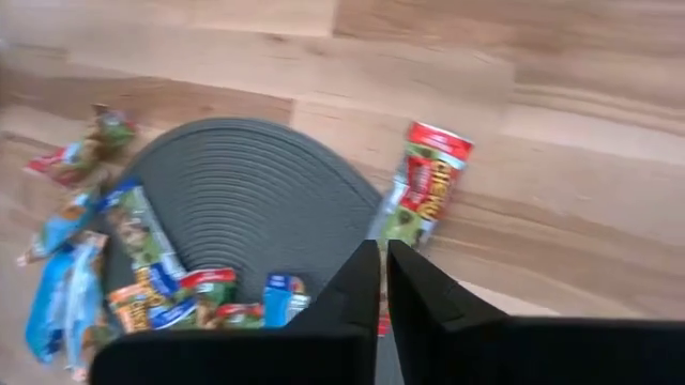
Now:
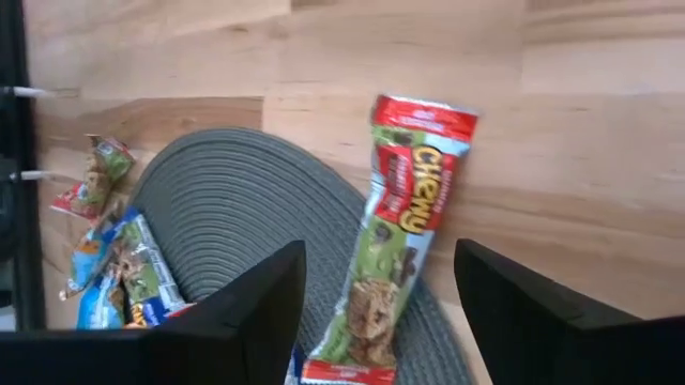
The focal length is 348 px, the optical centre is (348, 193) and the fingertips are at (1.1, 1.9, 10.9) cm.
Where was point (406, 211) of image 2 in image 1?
[423, 204]
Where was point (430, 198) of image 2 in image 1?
[442, 196]
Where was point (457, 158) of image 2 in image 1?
[457, 171]
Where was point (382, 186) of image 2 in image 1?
[405, 185]
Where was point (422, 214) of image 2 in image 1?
[434, 207]
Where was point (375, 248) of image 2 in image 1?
[398, 228]
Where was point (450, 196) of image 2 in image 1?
[446, 196]
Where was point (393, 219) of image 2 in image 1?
[413, 209]
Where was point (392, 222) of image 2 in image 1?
[412, 211]
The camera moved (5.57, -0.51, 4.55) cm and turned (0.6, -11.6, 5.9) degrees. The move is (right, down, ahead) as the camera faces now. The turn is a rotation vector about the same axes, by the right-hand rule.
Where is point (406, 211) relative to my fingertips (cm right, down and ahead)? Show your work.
Match in image 1: (423, 204)
Lens distortion: small
Without the rotation = (423, 204) rotated by (-0.6, 11.6, -5.9) degrees = (502, 196)
Disparity in x = 502 - 406 = 96 px
Pixels from centre = 502 - 348 = 154 px
Depth = (focal length * move right - pixels from centre * move ahead) / disparity = (348 * 5.57 - 154 * 4.55) / 96 = (1938.36 - 700.7) / 96 = 1237.66 / 96 = 12.9 cm
Right of the camera = (x - centre x) * depth / focal length = (406 - 348) * 12.9 / 348 = 2.1 cm
Down from the camera = (y - centre y) * depth / focal length = (211 - 193) * 12.9 / 348 = 0.7 cm
Offset = (right, down, depth) - fingertips = (2.1, 0.7, 12.9) - (1.1, 1.9, 10.9) = (1.0, -1.2, 2.0) cm
Is that point where the fingertips would close? no
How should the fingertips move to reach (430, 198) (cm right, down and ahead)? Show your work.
Match in image 1: (442, 196)
Lens distortion: small
Without the rotation = (442, 196) rotated by (-0.6, 11.6, -5.9) degrees = (523, 186)
Disparity in x = 523 - 430 = 93 px
Pixels from centre = 523 - 348 = 175 px
Depth = (focal length * move right - pixels from centre * move ahead) / disparity = (348 * 5.57 - 175 * 4.55) / 93 = (1938.36 - 796.25) / 93 = 1142.11 / 93 = 12.3 cm
Right of the camera = (x - centre x) * depth / focal length = (430 - 348) * 12.3 / 348 = 2.9 cm
Down from the camera = (y - centre y) * depth / focal length = (198 - 193) * 12.3 / 348 = 0.2 cm
Offset = (right, down, depth) - fingertips = (2.9, 0.2, 12.3) - (1.1, 1.9, 10.9) = (1.8, -1.7, 1.4) cm
Is that point where the fingertips would close? no
